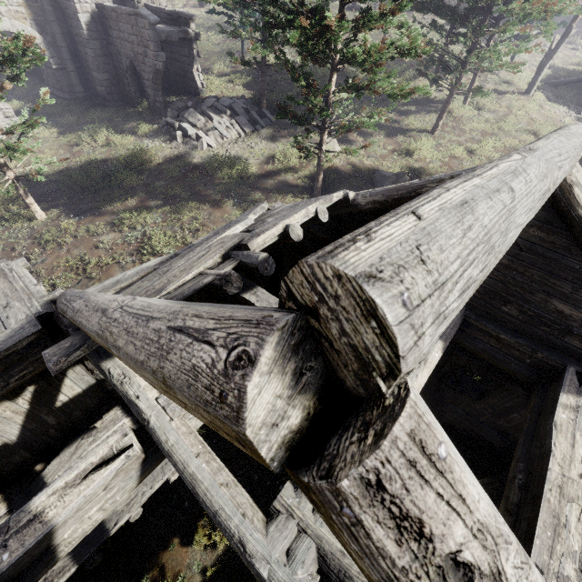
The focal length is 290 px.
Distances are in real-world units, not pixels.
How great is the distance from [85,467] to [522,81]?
33.6 m

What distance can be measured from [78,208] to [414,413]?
1639 cm

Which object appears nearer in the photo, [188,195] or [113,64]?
[188,195]

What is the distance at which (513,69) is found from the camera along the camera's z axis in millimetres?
15219

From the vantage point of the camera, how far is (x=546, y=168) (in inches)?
67.8

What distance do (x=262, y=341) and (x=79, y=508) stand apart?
3647 mm

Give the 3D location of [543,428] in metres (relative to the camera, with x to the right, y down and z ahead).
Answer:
(3.39, 1.85, 3.91)

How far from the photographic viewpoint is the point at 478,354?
5406 mm

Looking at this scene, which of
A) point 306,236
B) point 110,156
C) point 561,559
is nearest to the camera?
point 561,559

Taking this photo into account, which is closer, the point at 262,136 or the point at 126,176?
the point at 126,176

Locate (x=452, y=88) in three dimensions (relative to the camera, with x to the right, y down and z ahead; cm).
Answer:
(917, -1149, 1653)

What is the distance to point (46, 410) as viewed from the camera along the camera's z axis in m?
5.19

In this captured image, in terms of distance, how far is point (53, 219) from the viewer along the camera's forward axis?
12.8 metres

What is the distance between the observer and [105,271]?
1052cm

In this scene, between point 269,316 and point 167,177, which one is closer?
point 269,316

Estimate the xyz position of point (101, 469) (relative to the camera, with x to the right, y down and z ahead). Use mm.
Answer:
(-2021, 1905, 3102)

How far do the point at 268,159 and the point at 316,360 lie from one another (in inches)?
627

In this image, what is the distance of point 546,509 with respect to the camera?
123 inches

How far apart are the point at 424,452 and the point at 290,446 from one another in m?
0.35

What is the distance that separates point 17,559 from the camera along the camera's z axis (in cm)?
261

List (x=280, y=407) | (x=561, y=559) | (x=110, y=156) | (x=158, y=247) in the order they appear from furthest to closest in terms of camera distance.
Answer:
(x=110, y=156) → (x=158, y=247) → (x=561, y=559) → (x=280, y=407)

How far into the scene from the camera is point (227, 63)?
23.8 metres

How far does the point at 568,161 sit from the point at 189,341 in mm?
2889
